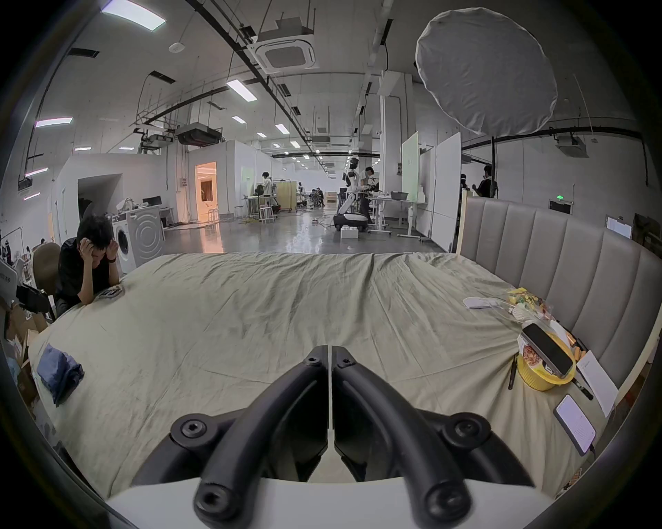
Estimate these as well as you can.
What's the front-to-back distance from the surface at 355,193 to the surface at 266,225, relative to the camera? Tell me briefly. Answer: About 1.25 m further away.
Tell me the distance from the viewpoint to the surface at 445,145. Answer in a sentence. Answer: That's 2.33 m.
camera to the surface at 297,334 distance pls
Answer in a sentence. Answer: It's 0.43 m away.
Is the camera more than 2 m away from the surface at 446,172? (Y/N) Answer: Y
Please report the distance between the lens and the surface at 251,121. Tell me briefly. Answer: 5.72 m from the camera.
